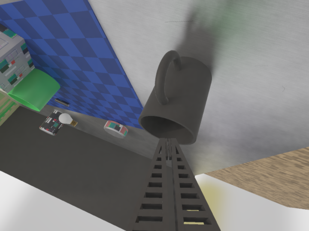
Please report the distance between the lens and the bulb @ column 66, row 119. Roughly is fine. 68 centimetres
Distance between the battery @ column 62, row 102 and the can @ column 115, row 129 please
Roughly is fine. 23 centimetres
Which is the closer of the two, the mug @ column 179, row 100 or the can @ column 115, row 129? the mug
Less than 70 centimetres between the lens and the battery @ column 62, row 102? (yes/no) yes
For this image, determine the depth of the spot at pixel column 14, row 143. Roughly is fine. 90 centimetres
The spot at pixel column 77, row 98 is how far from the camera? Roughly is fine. 47 centimetres
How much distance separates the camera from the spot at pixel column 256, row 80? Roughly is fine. 19 centimetres
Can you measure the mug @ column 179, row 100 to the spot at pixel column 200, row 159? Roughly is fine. 45 centimetres
